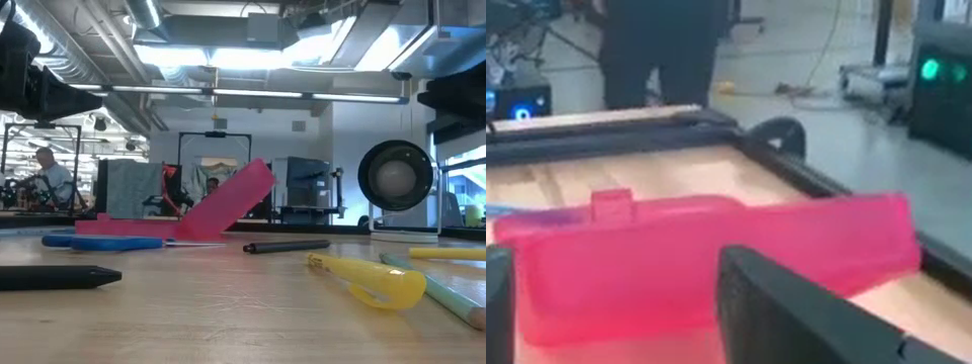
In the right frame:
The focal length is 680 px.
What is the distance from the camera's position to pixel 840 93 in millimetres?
4843

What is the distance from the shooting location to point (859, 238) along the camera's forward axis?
0.357 metres

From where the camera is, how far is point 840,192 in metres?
0.670

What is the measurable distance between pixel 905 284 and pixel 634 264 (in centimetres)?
26.8

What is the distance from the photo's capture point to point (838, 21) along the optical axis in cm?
522.7

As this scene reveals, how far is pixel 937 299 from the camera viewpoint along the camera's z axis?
0.507 m

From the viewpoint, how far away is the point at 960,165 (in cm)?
375.3

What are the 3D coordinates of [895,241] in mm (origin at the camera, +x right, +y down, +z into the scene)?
(79, 29, 366)

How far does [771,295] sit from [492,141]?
709 millimetres

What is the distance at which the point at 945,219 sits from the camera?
3110 mm

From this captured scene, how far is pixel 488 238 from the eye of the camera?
54.6cm

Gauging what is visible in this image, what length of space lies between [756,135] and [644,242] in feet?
1.606

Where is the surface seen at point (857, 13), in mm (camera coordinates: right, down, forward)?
(879, -1214, 5190)

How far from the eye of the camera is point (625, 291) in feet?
1.052

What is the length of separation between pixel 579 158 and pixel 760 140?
0.675 feet

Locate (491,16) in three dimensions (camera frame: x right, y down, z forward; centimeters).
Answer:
(-19.6, -13.9, 53.1)
